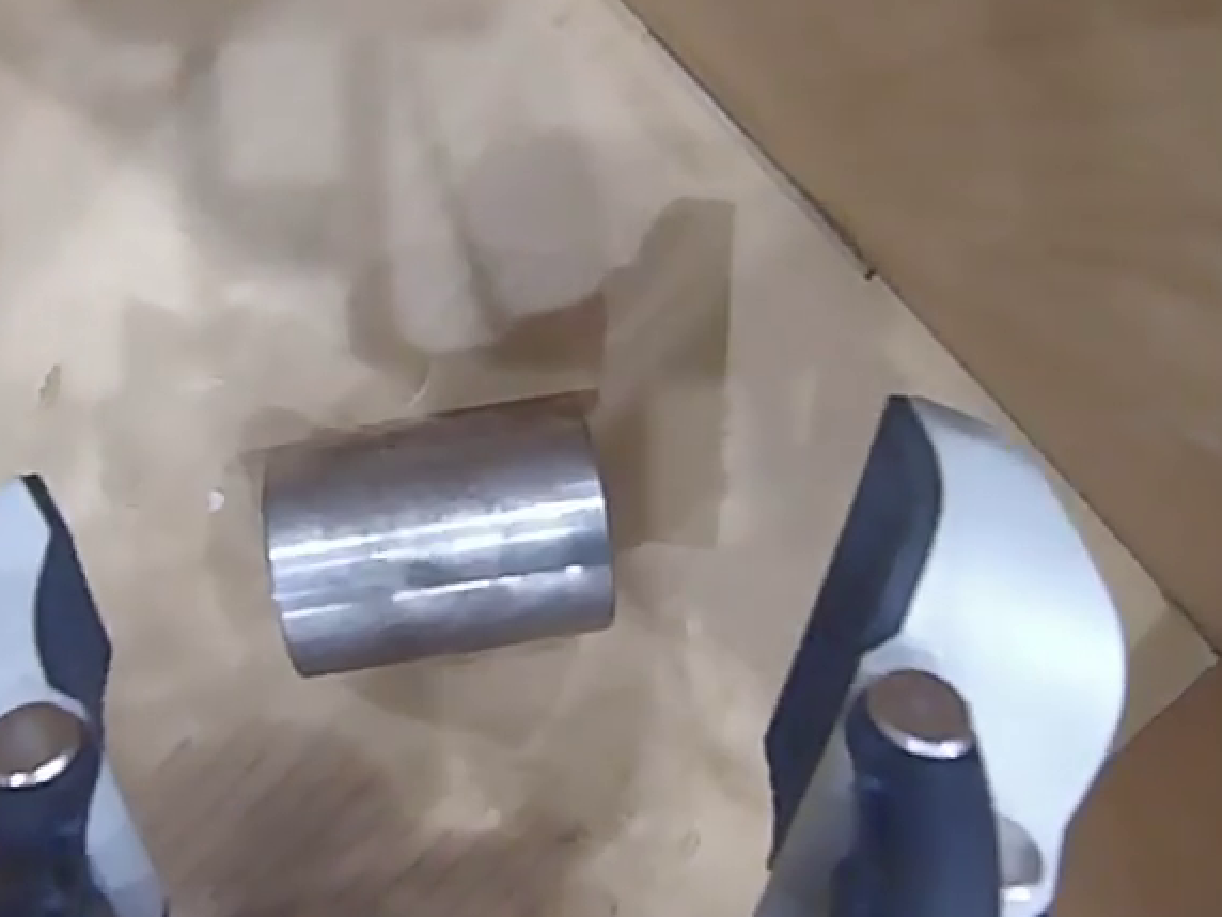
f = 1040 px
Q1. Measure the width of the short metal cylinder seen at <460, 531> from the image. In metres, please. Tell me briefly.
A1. I'd say 0.052 m.

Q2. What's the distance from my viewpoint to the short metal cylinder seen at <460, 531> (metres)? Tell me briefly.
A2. Looks like 0.158 m.

